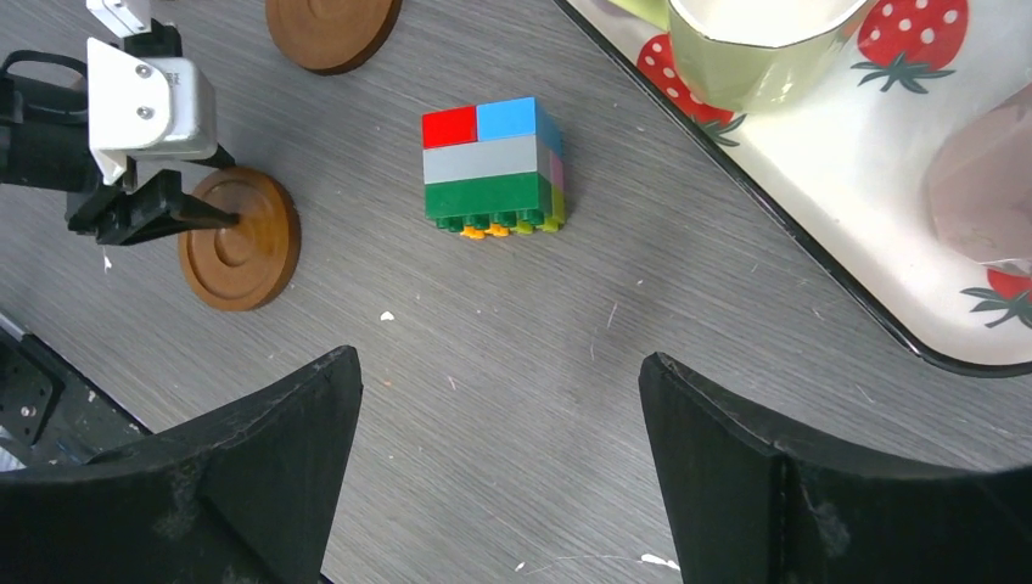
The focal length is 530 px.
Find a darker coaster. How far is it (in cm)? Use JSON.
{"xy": [237, 260], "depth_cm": 39.5}
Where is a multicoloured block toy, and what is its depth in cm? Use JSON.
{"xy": [492, 145], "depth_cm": 27.4}
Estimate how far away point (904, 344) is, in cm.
25.6
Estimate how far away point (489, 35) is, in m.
0.342
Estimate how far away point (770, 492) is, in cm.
7.7
